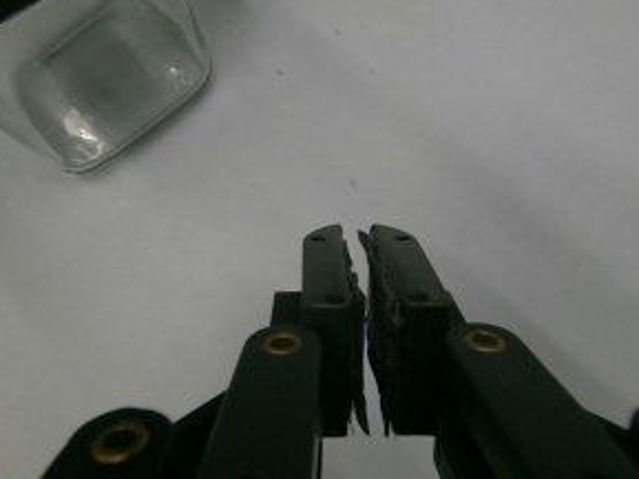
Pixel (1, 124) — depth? 18.8cm
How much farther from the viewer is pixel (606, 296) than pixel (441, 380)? 7.3cm
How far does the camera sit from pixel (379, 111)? 17.0cm
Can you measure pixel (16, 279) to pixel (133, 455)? 14.6cm
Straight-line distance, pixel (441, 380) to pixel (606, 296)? 9.9cm
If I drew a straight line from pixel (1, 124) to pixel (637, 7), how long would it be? 24.4cm
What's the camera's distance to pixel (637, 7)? 17.0cm
